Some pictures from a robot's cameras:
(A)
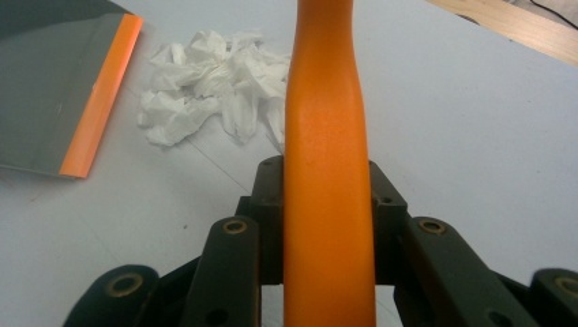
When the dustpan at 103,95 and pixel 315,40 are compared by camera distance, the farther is the dustpan at 103,95.
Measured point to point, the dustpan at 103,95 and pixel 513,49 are 15.2 inches apart.
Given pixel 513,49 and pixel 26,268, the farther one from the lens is pixel 513,49.
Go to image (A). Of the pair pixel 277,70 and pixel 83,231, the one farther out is pixel 277,70.
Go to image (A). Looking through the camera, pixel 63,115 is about 9.8 inches away.
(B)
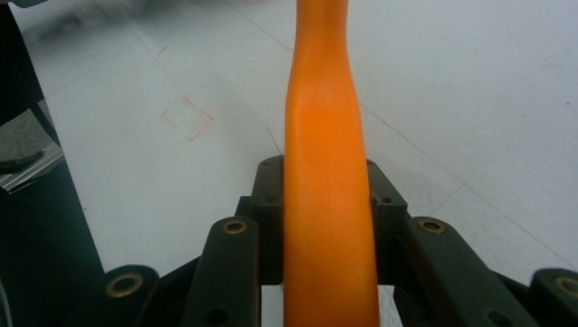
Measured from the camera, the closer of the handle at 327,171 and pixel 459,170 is the handle at 327,171.
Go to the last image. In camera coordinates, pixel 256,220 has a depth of 3.1 inches.
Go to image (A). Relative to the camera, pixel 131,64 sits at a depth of 11.0 inches.
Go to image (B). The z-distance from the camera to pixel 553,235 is 5.8 inches.
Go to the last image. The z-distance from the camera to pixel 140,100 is 10.0 inches.
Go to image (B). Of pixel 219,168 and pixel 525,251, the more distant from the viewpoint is pixel 219,168.
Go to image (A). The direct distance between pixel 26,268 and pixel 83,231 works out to 1.5 inches.
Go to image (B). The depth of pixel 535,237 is 5.8 inches.
